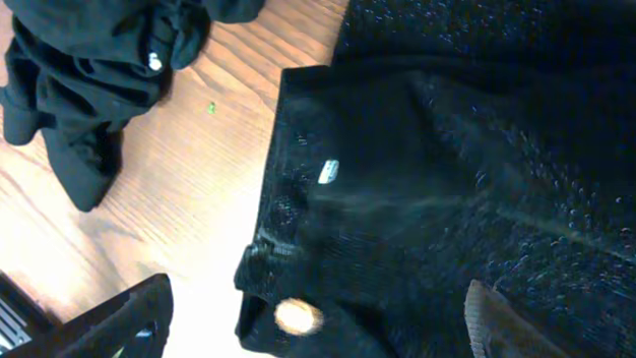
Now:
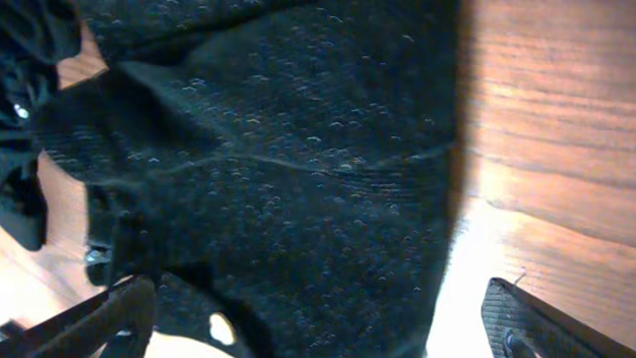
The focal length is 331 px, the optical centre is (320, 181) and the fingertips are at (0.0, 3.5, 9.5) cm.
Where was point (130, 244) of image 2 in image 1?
[309, 265]
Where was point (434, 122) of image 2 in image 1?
out of view
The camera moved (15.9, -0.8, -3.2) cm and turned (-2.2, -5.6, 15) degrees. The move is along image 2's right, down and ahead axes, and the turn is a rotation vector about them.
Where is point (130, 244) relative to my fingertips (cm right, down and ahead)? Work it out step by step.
Match in image 1: (309, 265)
Lens distortion: small
With the camera's turn undone = (309, 265) rotated by (2.2, 5.6, -15) degrees = (361, 248)
Disparity in x = 361 - 130 = 231 px
Pixels from centre = 361 - 320 = 41 px
Depth = (focal length * move right - pixels from centre * move ahead) / disparity = (331 * 15.9 - 41 * (-3.2)) / 231 = (5262.9 - (-131.2)) / 231 = 5394.1 / 231 = 23.4 cm
Right of the camera = (x - centre x) * depth / focal length = (130 - 320) * 23.4 / 331 = -13.4 cm
Down from the camera = (y - centre y) * depth / focal length = (244 - 181) * 23.4 / 331 = 4.5 cm
Offset = (right, down, depth) - fingertips = (-13.4, 4.5, 23.4) - (0.0, 3.5, 9.5) = (-13.4, 1.0, 13.9) cm
Would closing now pinch that exact spot? no
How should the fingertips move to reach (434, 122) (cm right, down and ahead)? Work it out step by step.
Match in image 1: out of view, so can't triangulate
Depth: about 17.0 cm
Right of the camera = (x - centre x) * depth / focal length = (434 - 320) * 17.0 / 331 = 5.9 cm
Down from the camera = (y - centre y) * depth / focal length = (122 - 181) * 17.0 / 331 = -3.0 cm
Offset = (right, down, depth) - fingertips = (5.9, -3.0, 17.0) - (0.0, 3.5, 9.5) = (5.9, -6.5, 7.5) cm
Would closing now pinch that exact spot? no
